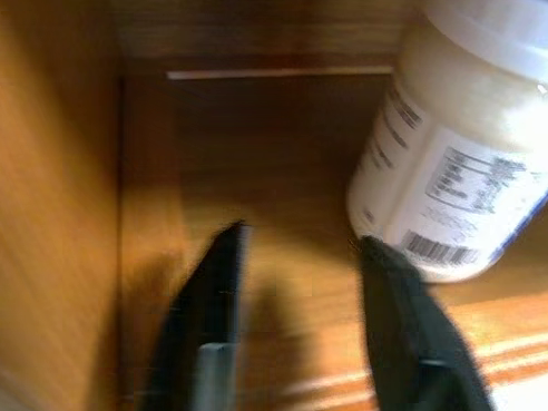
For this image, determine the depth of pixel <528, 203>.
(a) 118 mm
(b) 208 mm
(a) 118 mm
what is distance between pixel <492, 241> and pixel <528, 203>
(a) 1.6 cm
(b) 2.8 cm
(a) 1.6 cm
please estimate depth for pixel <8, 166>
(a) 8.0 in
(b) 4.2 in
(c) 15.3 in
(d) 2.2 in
(d) 2.2 in
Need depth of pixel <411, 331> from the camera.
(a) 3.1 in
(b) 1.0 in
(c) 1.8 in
(a) 3.1 in
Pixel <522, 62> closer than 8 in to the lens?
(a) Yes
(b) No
(a) Yes
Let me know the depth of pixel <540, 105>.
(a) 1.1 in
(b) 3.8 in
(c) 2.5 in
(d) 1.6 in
(b) 3.8 in
